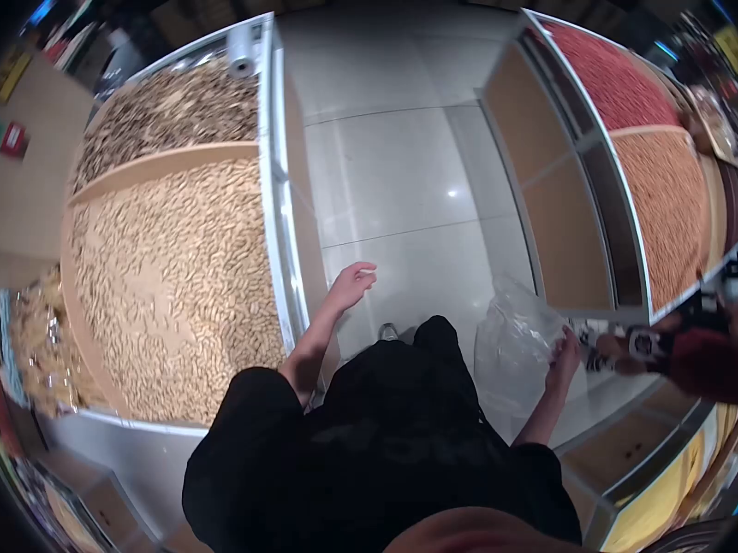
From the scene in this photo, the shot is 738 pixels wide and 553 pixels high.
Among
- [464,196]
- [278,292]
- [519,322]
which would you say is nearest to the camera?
[519,322]

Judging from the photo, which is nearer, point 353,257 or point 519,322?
point 519,322

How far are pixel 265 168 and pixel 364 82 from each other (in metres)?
1.506

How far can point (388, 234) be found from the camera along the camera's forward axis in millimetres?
1524

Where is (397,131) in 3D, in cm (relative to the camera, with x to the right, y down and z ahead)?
(17.3, -89.8, 157.3)

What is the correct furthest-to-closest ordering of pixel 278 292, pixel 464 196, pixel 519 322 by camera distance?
pixel 464 196 > pixel 278 292 > pixel 519 322

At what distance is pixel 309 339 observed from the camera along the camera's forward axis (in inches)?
18.52

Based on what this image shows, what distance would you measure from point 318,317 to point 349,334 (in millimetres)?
1006

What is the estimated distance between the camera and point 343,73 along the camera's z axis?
5.456 feet

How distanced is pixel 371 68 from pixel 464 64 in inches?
28.66

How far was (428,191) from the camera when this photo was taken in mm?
1522

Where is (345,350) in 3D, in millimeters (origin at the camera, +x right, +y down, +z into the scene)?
(-125, 390, 1441)

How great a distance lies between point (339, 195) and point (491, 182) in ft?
2.984

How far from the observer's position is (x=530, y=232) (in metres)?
1.405

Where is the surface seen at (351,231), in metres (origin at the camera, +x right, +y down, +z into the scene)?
(-0.094, -0.244, 1.522)

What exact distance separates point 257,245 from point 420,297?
1048 millimetres

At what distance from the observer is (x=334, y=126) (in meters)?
1.533

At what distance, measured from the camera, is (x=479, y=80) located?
62.94 inches

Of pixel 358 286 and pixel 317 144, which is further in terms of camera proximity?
pixel 317 144

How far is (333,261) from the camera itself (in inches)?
57.66

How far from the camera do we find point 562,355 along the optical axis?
1.464 feet

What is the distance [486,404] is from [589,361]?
155.2 cm
